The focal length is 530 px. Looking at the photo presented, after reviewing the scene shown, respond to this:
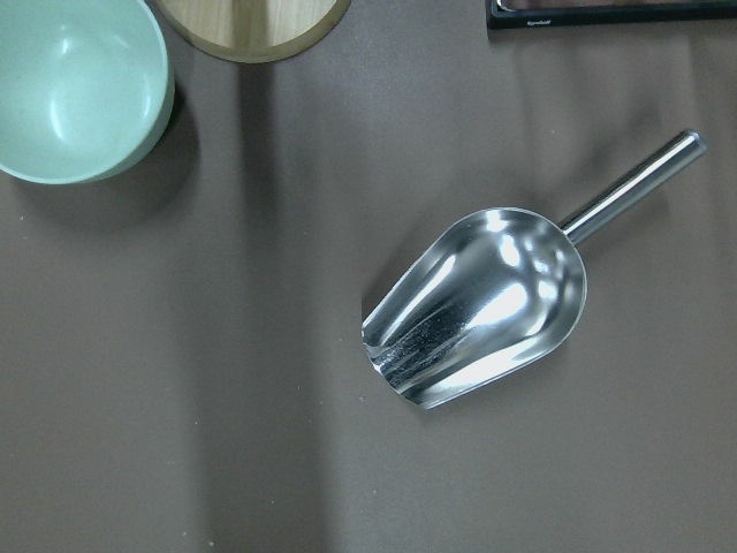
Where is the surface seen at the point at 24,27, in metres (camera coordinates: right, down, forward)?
(-0.224, -0.161, 0.343)

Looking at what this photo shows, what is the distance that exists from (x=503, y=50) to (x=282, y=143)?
0.17 metres

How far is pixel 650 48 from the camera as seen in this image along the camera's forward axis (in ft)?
1.19

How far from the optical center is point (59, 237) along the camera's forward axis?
373 mm

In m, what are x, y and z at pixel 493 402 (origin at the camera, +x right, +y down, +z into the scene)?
(0.083, 0.086, 0.360)

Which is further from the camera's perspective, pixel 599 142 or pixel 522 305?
pixel 599 142

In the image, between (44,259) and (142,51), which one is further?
(44,259)

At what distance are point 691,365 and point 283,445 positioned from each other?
28.0 centimetres

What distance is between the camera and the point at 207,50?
369 mm

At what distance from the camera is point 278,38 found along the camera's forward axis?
14.24 inches

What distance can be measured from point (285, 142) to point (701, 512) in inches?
14.80

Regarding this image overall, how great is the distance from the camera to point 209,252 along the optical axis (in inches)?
14.53

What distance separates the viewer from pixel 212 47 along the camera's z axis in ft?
1.20

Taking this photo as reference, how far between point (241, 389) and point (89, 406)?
10.7 cm

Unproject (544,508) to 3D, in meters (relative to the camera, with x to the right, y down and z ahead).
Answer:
(0.117, 0.157, 0.357)

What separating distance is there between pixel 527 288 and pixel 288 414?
0.592 ft

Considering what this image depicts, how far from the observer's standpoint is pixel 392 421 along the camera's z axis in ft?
1.19

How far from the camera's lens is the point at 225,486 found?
36.4 cm

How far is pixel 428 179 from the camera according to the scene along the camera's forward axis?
36.5cm

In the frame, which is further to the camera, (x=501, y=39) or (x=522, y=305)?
(x=501, y=39)

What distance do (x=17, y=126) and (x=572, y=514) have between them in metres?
0.45
